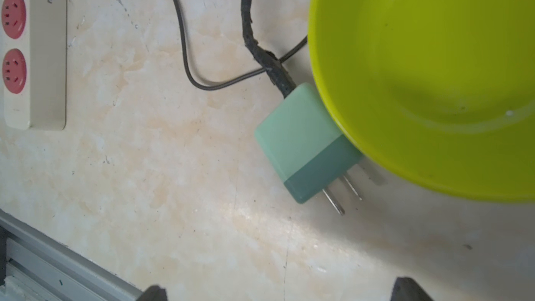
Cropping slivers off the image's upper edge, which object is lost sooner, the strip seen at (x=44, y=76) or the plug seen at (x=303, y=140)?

the strip

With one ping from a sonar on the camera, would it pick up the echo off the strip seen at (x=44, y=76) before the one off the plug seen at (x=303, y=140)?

no

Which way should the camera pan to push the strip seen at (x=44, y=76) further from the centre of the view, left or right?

right

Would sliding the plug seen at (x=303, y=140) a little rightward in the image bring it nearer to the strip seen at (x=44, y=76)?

no

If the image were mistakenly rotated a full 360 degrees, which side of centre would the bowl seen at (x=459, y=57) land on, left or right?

right

